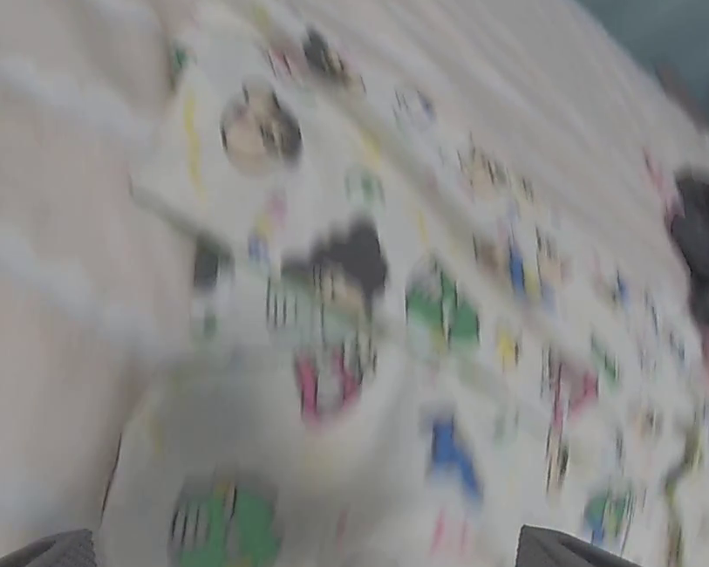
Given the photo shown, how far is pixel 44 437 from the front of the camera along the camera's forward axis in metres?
0.123

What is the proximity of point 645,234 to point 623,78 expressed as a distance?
0.515 meters

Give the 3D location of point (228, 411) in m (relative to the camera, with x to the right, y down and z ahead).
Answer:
(-0.046, 0.047, 0.159)

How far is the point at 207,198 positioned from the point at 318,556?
0.479ft

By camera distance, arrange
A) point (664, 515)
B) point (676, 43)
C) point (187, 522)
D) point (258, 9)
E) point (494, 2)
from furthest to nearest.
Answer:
point (676, 43), point (494, 2), point (664, 515), point (258, 9), point (187, 522)

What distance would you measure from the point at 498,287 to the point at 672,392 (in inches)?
9.01

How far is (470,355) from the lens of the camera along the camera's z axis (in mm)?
227

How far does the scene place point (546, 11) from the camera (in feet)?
2.302

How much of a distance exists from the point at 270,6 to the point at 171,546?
25.7 cm

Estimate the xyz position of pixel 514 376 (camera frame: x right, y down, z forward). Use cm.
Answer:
(9.1, 5.1, 24.7)

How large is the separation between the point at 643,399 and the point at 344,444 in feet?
0.876

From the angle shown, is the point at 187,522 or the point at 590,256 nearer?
the point at 187,522

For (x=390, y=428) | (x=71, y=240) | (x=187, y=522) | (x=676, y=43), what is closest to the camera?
(x=187, y=522)

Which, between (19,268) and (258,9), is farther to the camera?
(258,9)

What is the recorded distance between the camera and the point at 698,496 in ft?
1.097

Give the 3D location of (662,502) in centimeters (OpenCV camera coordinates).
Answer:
(25.3, 17.0, 30.3)

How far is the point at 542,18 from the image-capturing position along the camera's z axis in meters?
0.661

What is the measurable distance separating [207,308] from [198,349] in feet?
0.059

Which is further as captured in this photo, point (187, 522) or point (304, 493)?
point (304, 493)

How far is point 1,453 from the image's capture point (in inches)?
4.46

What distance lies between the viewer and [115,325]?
0.152 meters

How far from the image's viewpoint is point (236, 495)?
14.7 centimetres

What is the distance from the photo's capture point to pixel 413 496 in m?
0.160
